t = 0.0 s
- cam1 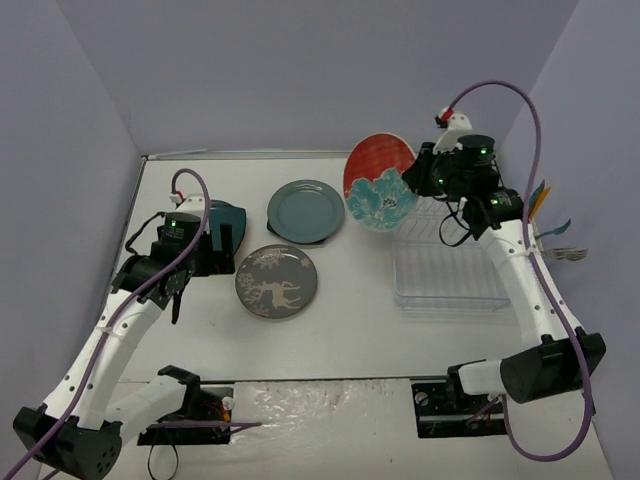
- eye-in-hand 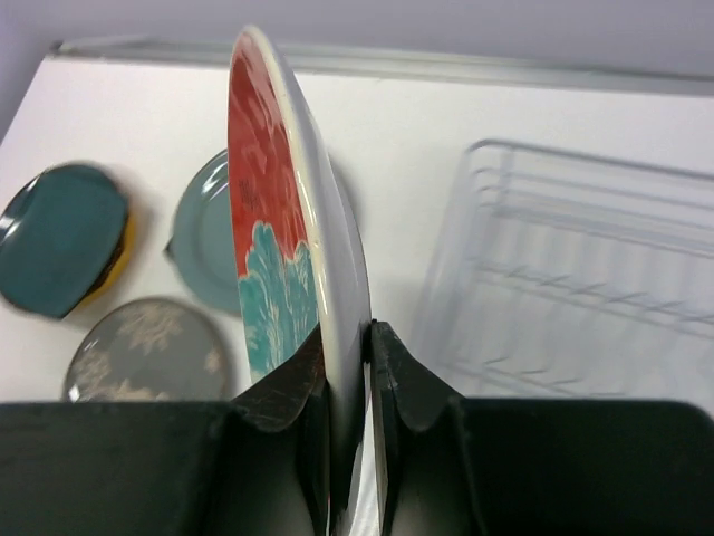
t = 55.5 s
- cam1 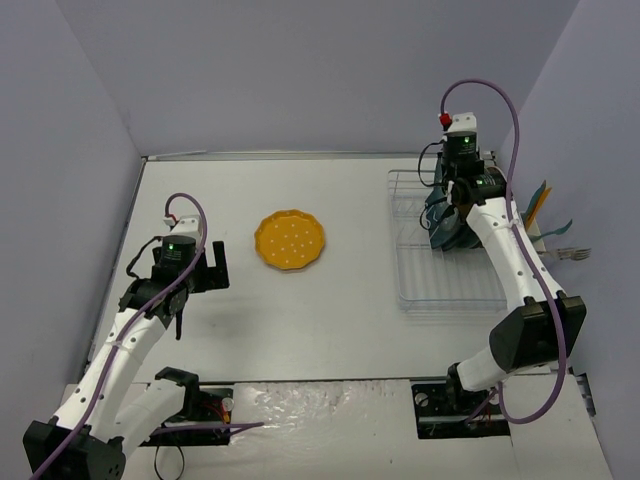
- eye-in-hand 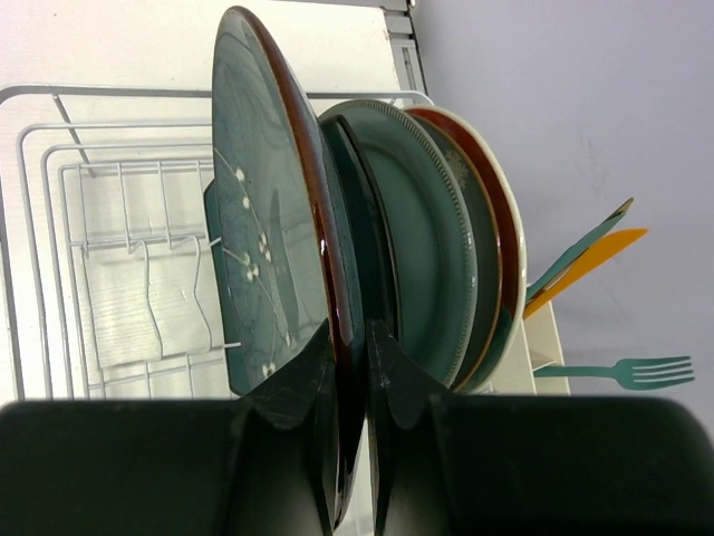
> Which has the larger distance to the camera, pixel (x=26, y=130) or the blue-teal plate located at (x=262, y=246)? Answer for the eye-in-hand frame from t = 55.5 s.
pixel (x=26, y=130)
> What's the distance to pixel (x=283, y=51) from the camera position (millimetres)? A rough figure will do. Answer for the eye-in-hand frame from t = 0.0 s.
611
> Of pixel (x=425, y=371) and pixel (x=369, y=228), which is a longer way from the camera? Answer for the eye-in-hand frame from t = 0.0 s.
pixel (x=369, y=228)
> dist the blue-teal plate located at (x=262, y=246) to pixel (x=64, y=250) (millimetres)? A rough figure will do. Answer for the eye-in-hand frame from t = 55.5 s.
224
